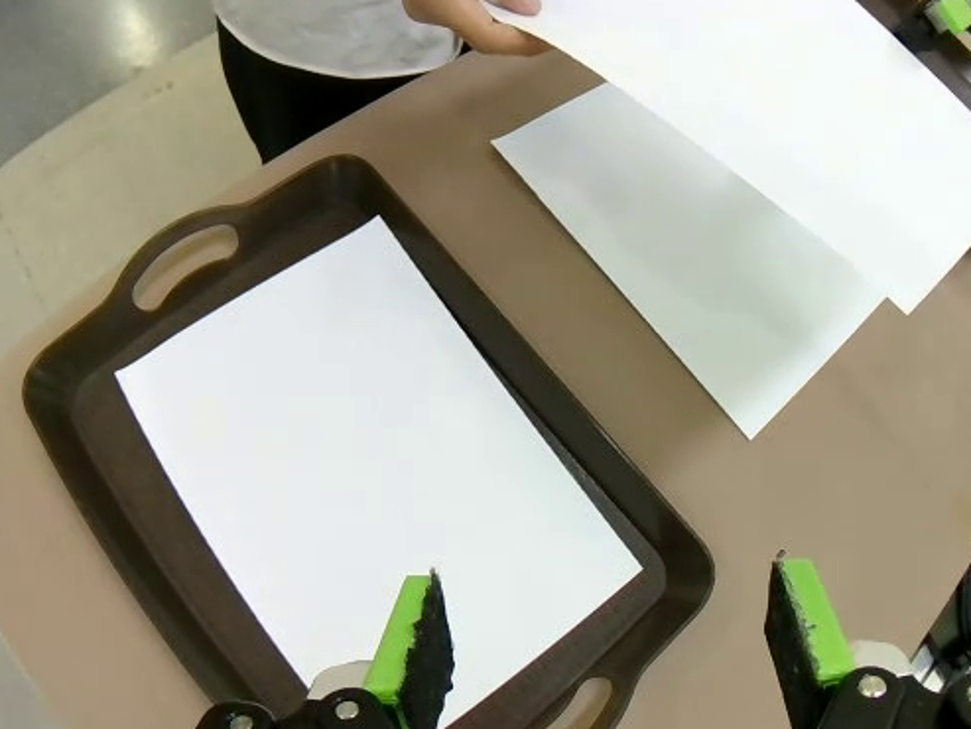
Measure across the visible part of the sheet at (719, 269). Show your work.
True span ≈ 29.3 cm
Endpoints: (559, 109), (818, 368)
Apparent span = √((818 − 559)² + (368 − 109)²) = 366 px
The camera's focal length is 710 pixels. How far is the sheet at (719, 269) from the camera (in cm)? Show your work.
Depth = focal length × true span / apparent span = 710 × 29.3 / 366 = 56.8 cm
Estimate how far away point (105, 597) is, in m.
0.357
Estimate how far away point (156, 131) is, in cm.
136.9
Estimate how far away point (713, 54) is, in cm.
37.4
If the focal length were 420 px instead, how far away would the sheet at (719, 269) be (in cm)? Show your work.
Depth = focal length × true span / apparent span = 420 × 29.3 / 366 = 33.6 cm
